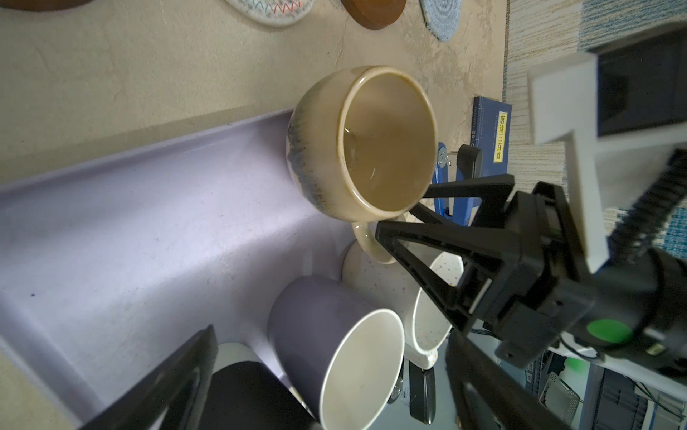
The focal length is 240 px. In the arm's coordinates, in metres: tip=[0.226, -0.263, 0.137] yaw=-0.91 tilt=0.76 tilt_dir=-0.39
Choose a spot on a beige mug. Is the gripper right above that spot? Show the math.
Beige mug: at (342, 176)
Going straight down, the gripper lands at: (234, 264)
Error right in the image ~ 0.030 m
Error up in the image ~ 0.061 m
Image right, in the arm's axes = (cos(yaw), sin(yaw)) = (cos(-0.91), sin(-0.91)) = (0.614, -0.790)
Image up, in the arm's axes = (-sin(yaw), cos(yaw)) = (0.790, 0.614)
Move = error right * image right + error up * image up = 0.030 * (0.614, -0.790) + 0.061 * (0.790, 0.614) = (0.067, 0.014) m
Goal = tip + move = (0.226, -0.263) + (0.067, 0.014) = (0.293, -0.249) m
Length of the move = sqrt(0.067**2 + 0.014**2) = 0.068 m
Lined up (within 0.02 m)? 0.068 >= 0.02, so no
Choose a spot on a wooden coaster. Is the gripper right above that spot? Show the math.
Wooden coaster: at (373, 14)
Going straight down, the gripper lands at: (234, 264)
Error right in the image ~ 0.134 m
Error up in the image ~ 0.206 m
Image right, in the arm's axes = (cos(yaw), sin(yaw)) = (cos(-0.91), sin(-0.91)) = (0.614, -0.790)
Image up, in the arm's axes = (-sin(yaw), cos(yaw)) = (0.790, 0.614)
Move = error right * image right + error up * image up = 0.134 * (0.614, -0.790) + 0.206 * (0.790, 0.614) = (0.245, 0.021) m
Goal = tip + move = (0.226, -0.263) + (0.245, 0.021) = (0.471, -0.242) m
Length of the move = sqrt(0.245**2 + 0.021**2) = 0.246 m
Lined up (within 0.02 m)? 0.246 >= 0.02, so no
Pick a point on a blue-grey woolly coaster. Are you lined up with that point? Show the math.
Blue-grey woolly coaster: at (437, 17)
Going straight down, the gripper lands at: (234, 264)
Error right in the image ~ 0.258 m
Error up in the image ~ 0.250 m
Image right, in the arm's axes = (cos(yaw), sin(yaw)) = (cos(-0.91), sin(-0.91)) = (0.614, -0.790)
Image up, in the arm's axes = (-sin(yaw), cos(yaw)) = (0.790, 0.614)
Move = error right * image right + error up * image up = 0.258 * (0.614, -0.790) + 0.250 * (0.790, 0.614) = (0.356, -0.050) m
Goal = tip + move = (0.226, -0.263) + (0.356, -0.050) = (0.582, -0.313) m
Length of the move = sqrt(0.356**2 + (-0.050)**2) = 0.359 m
Lined up (within 0.02 m)? 0.359 >= 0.02, so no
